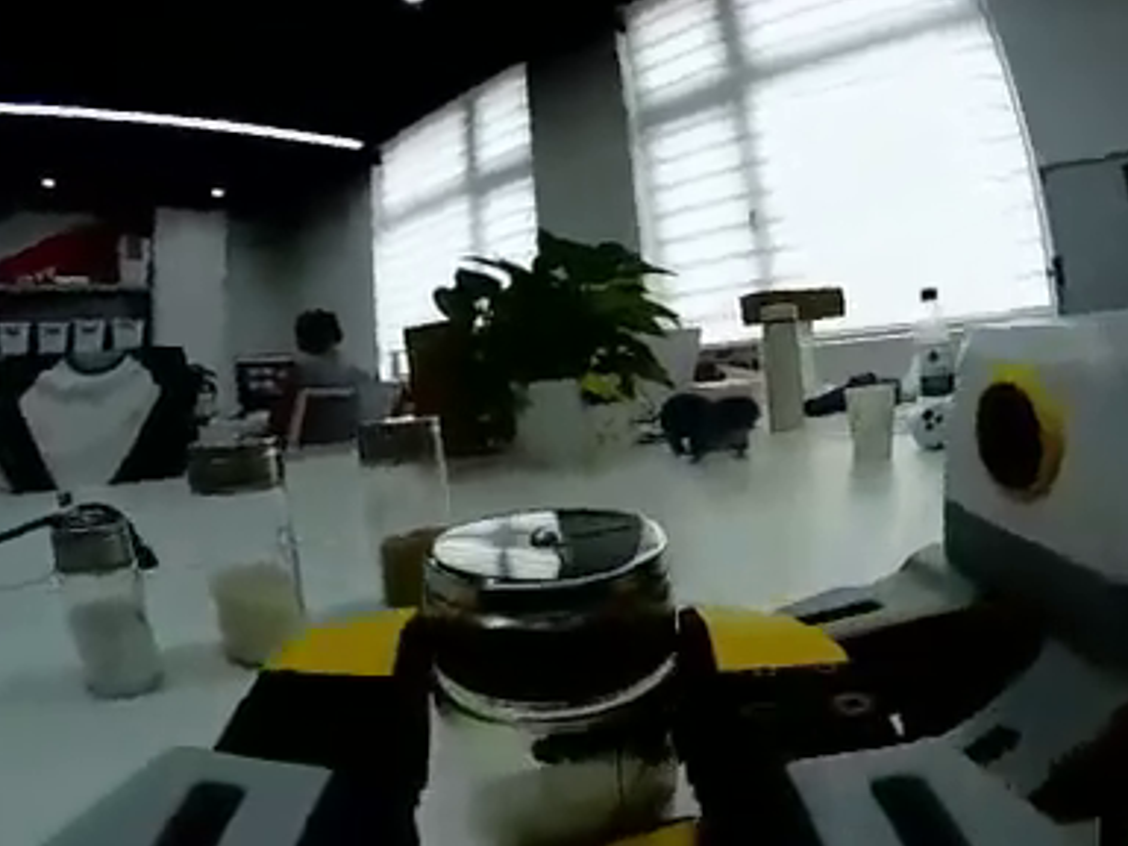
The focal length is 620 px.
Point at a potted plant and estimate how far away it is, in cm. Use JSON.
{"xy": [556, 333], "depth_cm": 94.8}
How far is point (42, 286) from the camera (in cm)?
348.5
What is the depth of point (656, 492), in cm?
66.6
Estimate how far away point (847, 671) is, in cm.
7.3
